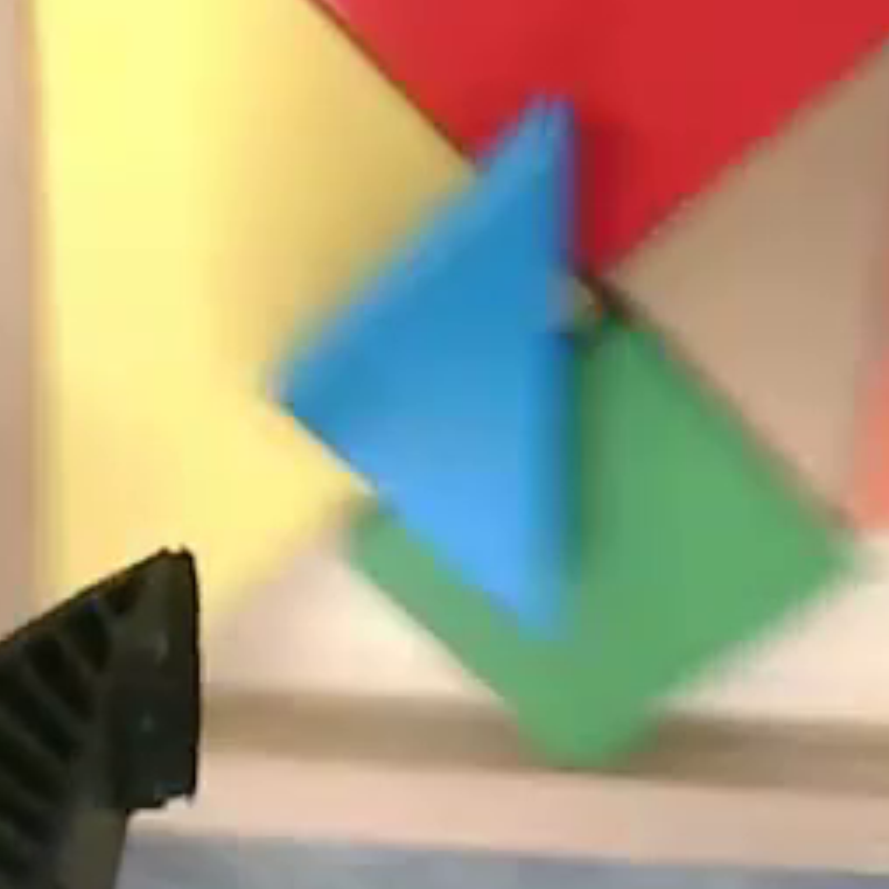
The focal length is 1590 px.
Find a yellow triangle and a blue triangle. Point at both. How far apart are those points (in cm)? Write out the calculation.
Yellow triangle: pixel (236, 166), depth ≈ 14.1 cm
Blue triangle: pixel (439, 386), depth ≈ 14.0 cm
Offset in the image plane ≈ 2.7 cm
Depth offset = 14.1 - 14.0 = 0.1 cm
Straight-line distance = √(offset in the image plane² + depth offset²) = √(2.7² + 0.1²) = 2.7 cm
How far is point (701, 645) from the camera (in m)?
0.153
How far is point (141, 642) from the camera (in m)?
0.115
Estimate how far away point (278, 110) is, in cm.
13.9
